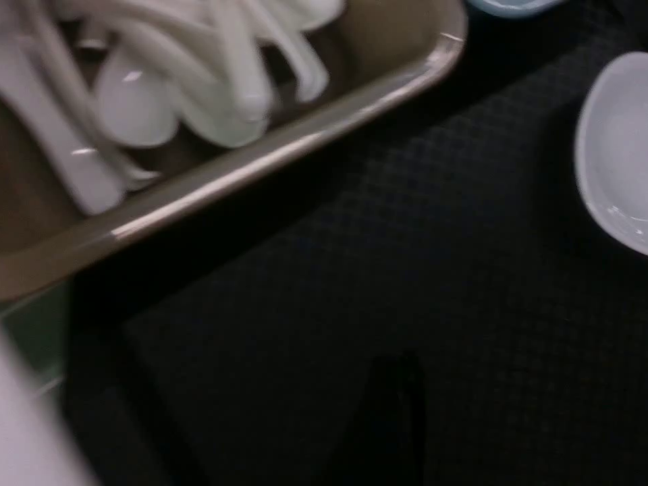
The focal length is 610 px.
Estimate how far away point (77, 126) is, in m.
0.310
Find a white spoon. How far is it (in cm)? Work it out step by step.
Position in the image: (136, 110)
Edges: (114, 49), (146, 147)
Size in pixels = sqrt((146 - 114)^2 + (147 - 49)^2) = 103 px
Physical size ≈ 5.5 cm
Distance = focal length * physical size / size in pixels = 610 * 5.5 / 103 = 32.6 cm
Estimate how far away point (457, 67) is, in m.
0.382
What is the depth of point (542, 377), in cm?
35.9
